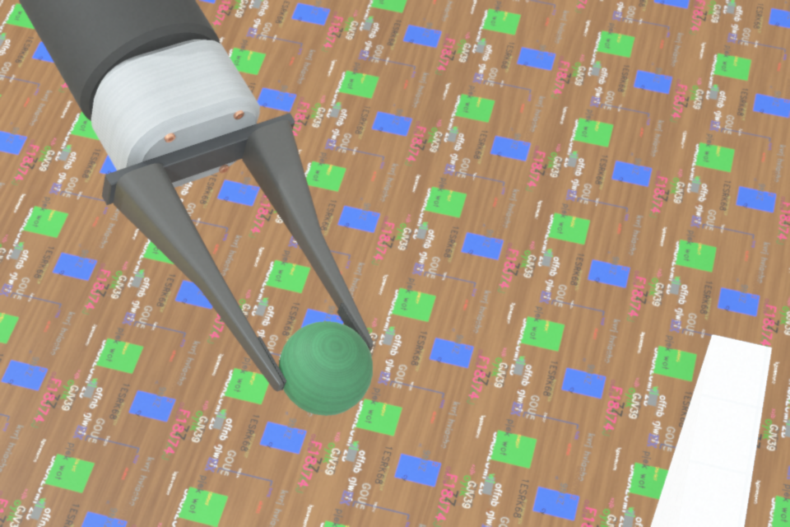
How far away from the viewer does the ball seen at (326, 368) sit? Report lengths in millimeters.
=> The ball seen at (326, 368) sits about 632mm away.
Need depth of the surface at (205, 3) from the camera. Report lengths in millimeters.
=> Estimated at 2138mm.
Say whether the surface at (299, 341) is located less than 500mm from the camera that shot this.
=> No.
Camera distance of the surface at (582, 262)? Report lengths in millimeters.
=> I'd estimate 1895mm.
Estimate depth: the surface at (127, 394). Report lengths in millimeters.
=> The surface at (127, 394) sits about 1793mm away.
